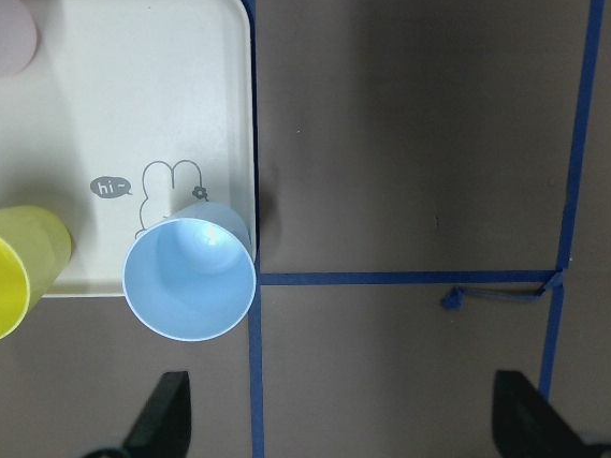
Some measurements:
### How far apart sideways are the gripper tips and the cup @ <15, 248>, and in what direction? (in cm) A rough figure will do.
left: 18

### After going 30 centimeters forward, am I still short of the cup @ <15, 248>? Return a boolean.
false

